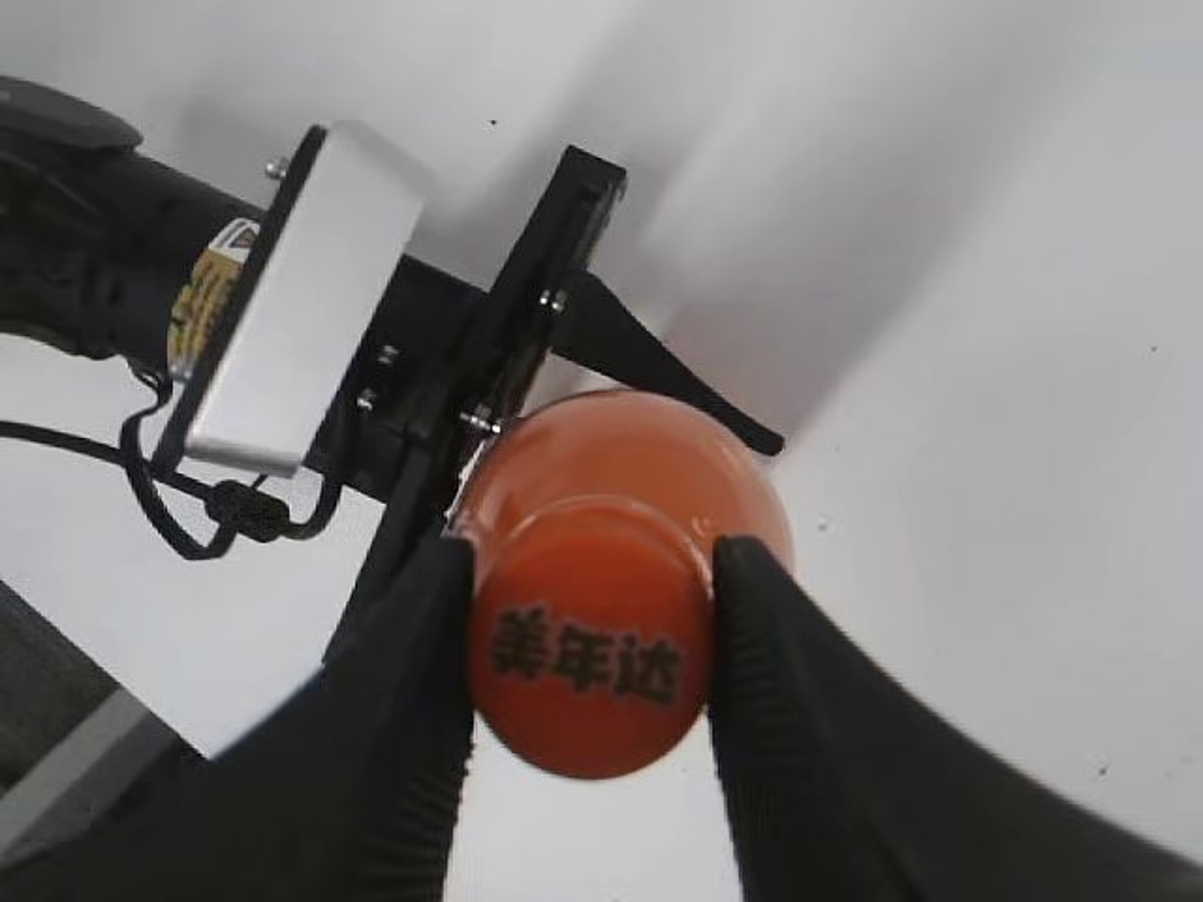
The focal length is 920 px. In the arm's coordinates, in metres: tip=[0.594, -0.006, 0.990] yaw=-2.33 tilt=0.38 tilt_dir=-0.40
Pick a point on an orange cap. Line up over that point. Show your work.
Orange cap: at (587, 637)
Where the gripper would land: (597, 609)
Offset right in the picture: about 0.001 m
Offset up in the picture: about 0.003 m
Picture right, in the arm's axes = (cos(yaw), sin(yaw)) = (cos(-2.33), sin(-2.33)) = (-0.688, -0.725)
Picture up, in the arm's axes = (-sin(yaw), cos(yaw)) = (0.725, -0.688)
Move = offset right * picture right + offset up * picture up = 0.001 * (-0.688, -0.725) + 0.003 * (0.725, -0.688) = (0.001, -0.003) m
Target = tip + move = (0.594, -0.006) + (0.001, -0.003) = (0.595, -0.009) m
Distance to move = sqrt(0.001^2 + (-0.003)^2) = 0.003 m
Already lined up (within 0.02 m)? 0.003 < 0.02, so yes
